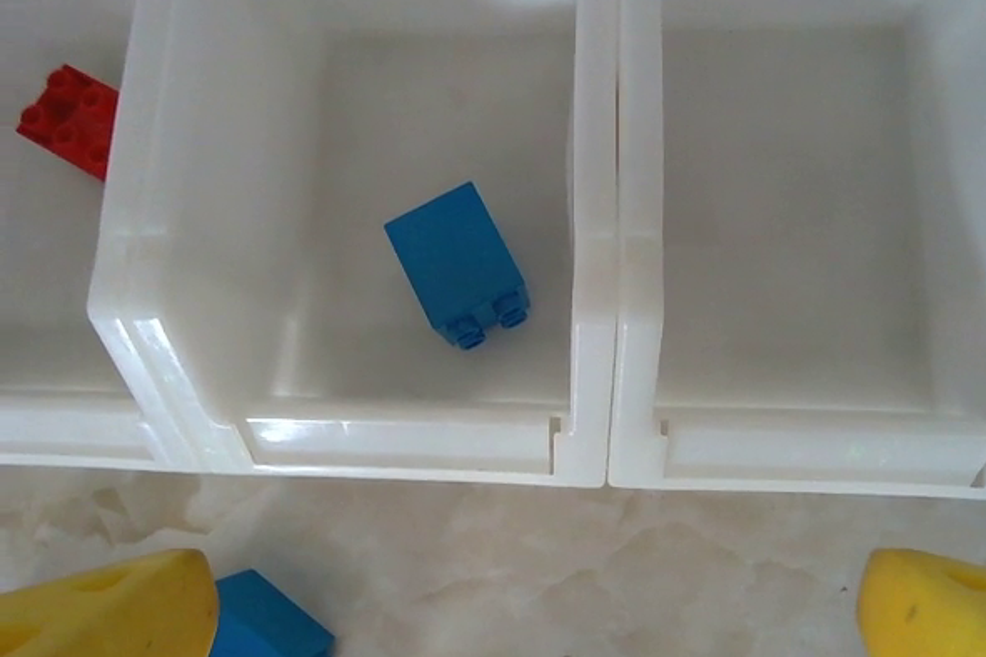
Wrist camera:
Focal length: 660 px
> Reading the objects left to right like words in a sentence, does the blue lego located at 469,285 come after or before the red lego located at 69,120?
after
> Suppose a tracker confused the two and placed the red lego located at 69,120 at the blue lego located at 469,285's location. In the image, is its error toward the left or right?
right
